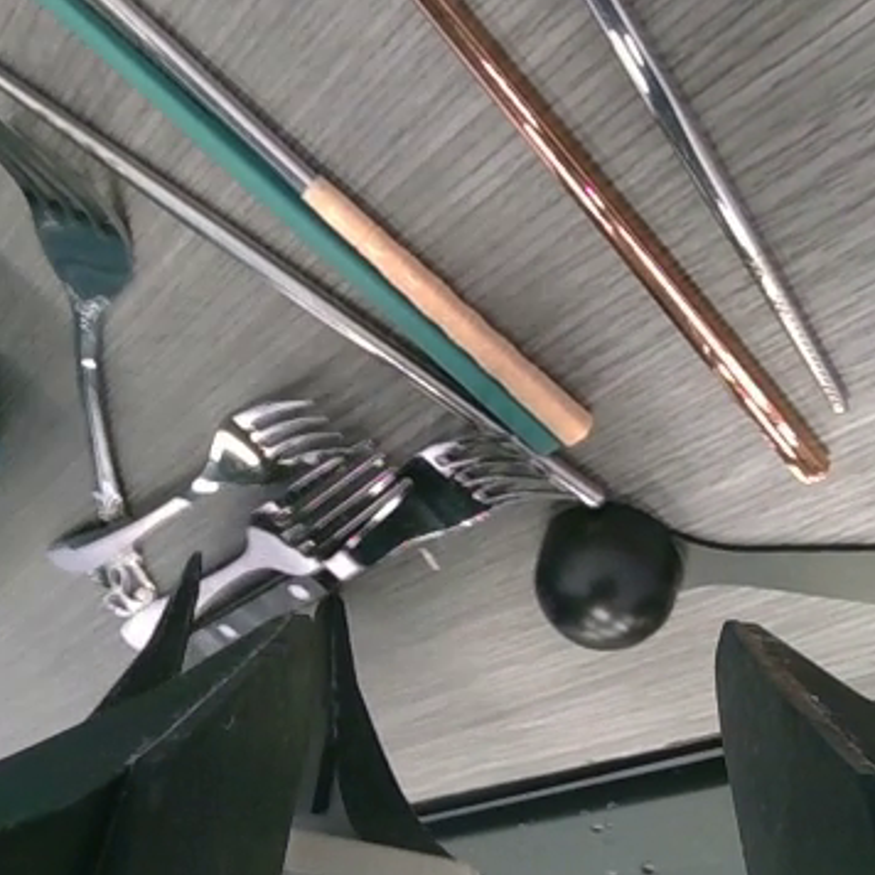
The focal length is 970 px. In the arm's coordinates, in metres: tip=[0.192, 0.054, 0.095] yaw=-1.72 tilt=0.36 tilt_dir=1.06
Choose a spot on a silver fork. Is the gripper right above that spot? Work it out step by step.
Silver fork: pixel (87, 239)
Spot straight below the gripper: (647, 354)
Offset right in the picture ≈ -0.138 m
Offset up in the picture ≈ 0.007 m
Picture right, in the arm's axes = (cos(yaw), sin(yaw)) = (cos(-1.72), sin(-1.72)) = (-0.149, -0.989)
Picture up, in the arm's axes = (-sin(yaw), cos(yaw)) = (0.989, -0.149)
Move = offset right × picture right + offset up × picture up = -0.138 × (-0.149, -0.989) + 0.007 × (0.989, -0.149) = (0.027, 0.135) m
Goal = tip + move = (0.192, 0.054) + (0.027, 0.135) = (0.219, 0.189) m
Length of the move = √(0.027² + 0.135²) = 0.138 m
Lined up (within 0.02 m)? 0.138 ≥ 0.02, so no
